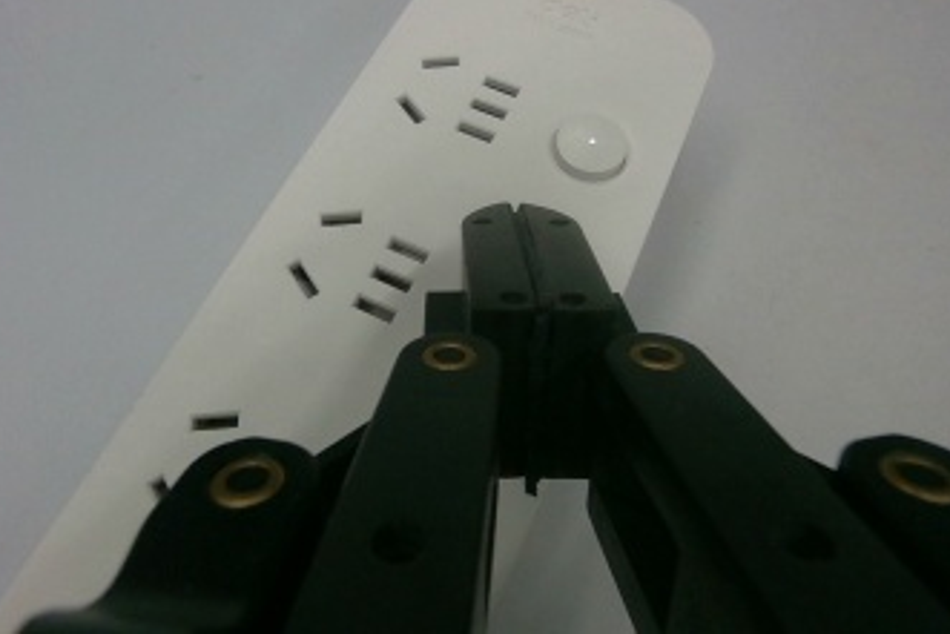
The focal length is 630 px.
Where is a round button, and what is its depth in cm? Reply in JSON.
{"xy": [589, 147], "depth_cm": 12.5}
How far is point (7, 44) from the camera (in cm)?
17.9
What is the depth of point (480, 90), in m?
0.132
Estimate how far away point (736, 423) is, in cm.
6.7
